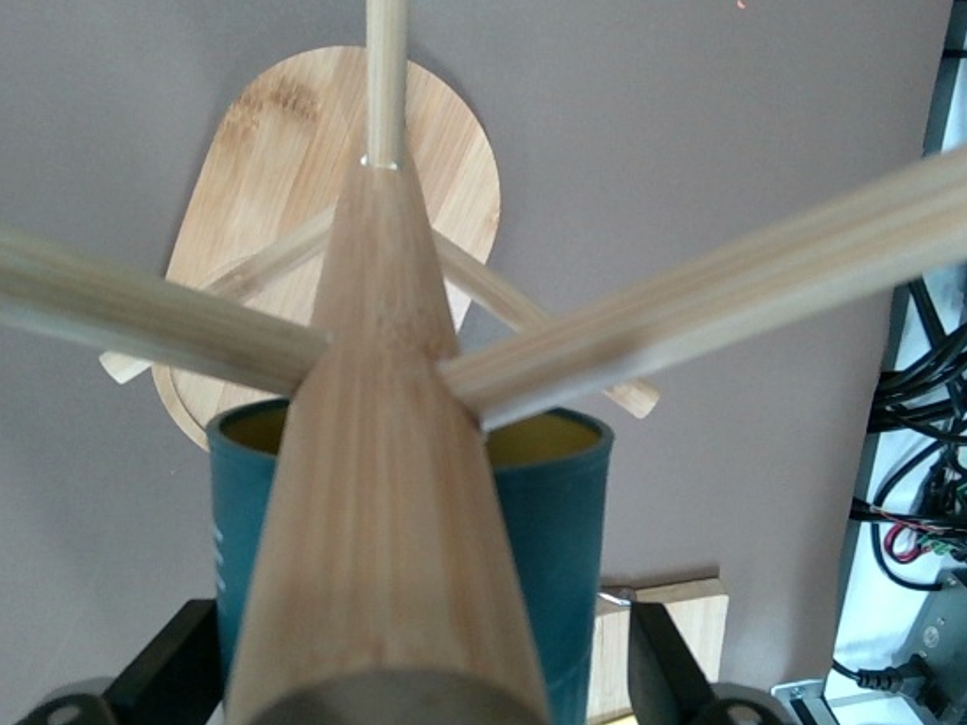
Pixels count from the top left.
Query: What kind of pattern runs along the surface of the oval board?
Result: Wood grain streaks
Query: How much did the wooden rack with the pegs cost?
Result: The photo doesn't show what the rack cost, so I can't tell.
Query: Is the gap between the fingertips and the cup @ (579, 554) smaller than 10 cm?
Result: yes
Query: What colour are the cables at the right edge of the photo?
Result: The cables are mostly black, with a bit of red among them.
